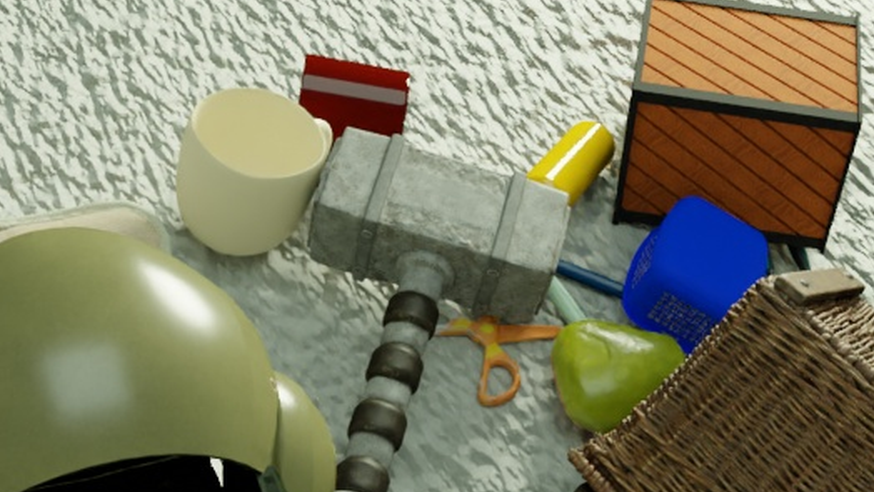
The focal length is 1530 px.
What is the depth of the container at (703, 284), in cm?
116.8
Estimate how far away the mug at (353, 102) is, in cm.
119.6
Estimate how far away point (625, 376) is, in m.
1.069
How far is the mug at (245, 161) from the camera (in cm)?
110.8
